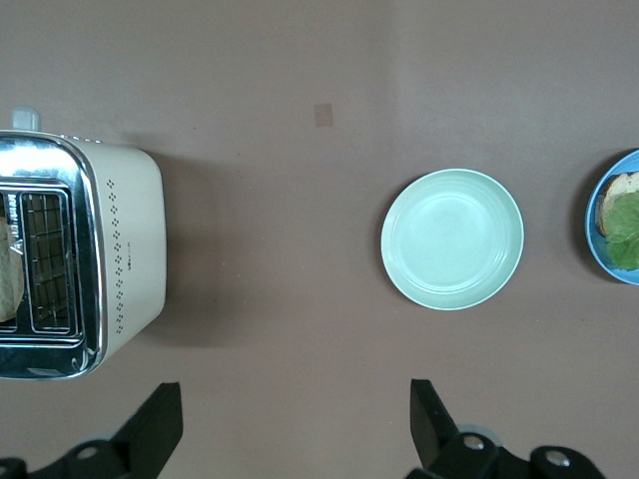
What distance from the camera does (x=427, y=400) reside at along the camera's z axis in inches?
5.09

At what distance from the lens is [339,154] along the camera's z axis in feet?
1.75

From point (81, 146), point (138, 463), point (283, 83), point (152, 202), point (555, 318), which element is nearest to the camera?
point (138, 463)

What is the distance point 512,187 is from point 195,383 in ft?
1.81

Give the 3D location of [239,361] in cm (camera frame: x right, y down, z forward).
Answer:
(-12.6, 17.8, 58.3)

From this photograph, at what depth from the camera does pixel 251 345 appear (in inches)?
22.81

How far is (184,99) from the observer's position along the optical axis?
1.703 feet

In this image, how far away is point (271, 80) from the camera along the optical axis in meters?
0.52

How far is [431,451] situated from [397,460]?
0.58m

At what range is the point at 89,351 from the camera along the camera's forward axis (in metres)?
0.39

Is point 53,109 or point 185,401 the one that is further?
point 185,401

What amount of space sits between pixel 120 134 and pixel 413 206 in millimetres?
415

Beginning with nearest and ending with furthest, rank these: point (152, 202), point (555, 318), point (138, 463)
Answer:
point (138, 463)
point (152, 202)
point (555, 318)

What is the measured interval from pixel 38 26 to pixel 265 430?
25.57 inches

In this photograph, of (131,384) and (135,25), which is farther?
(131,384)

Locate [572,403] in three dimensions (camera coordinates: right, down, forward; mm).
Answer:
(390, 250, 599)

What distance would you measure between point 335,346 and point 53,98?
1.718ft

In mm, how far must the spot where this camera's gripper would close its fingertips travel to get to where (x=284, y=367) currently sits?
442

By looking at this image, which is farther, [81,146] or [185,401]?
[185,401]

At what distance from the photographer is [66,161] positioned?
0.35m

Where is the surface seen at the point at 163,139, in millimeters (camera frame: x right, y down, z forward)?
(-219, -143, 528)

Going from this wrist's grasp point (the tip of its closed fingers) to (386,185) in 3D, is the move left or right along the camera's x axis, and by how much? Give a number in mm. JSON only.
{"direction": "right", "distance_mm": 100}

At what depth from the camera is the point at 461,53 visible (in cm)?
51.2

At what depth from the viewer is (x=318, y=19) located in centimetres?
50.4

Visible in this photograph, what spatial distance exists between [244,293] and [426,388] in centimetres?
45.4

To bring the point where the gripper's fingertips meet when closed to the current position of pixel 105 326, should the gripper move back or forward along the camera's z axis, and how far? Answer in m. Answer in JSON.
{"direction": "forward", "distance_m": 0.229}

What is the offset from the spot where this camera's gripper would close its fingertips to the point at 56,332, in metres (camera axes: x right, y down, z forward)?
(-0.257, 0.027, 0.220)
